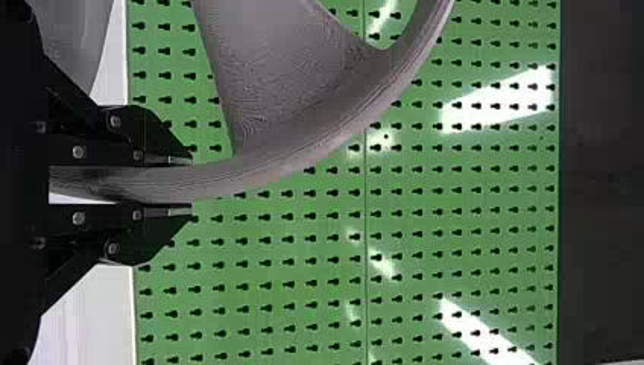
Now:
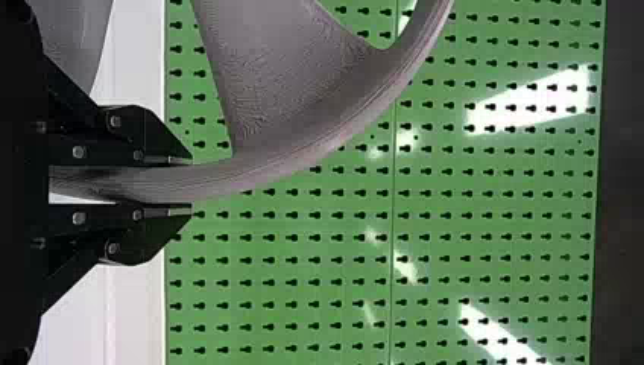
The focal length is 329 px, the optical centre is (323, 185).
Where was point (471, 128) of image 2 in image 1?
[439, 126]
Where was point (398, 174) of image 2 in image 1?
[370, 173]
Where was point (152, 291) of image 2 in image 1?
[120, 301]
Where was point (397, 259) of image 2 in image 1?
[371, 257]
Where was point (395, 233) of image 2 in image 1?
[368, 232]
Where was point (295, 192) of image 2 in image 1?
[267, 194]
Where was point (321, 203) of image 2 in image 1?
[293, 204]
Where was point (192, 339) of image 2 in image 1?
[164, 348]
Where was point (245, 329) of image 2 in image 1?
[220, 335]
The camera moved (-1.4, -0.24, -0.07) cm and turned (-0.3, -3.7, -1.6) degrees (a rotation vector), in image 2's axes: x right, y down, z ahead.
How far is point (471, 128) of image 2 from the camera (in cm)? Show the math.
In image 1: (439, 126)
Lens distortion: small
Corrected for the turn = (439, 126) rotated by (0.3, 3.7, 1.6) degrees = (465, 126)
Disparity in x = 465 - 471 = -6 px, too small to triangulate
Depth ≈ 77.6 cm
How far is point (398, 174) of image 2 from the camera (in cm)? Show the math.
In image 1: (370, 173)
Lens distortion: small
Corrected for the turn = (370, 173) rotated by (0.3, 3.7, 1.6) degrees = (392, 173)
Disparity in x = 392 - 398 = -6 px, too small to triangulate
Depth ≈ 73.0 cm
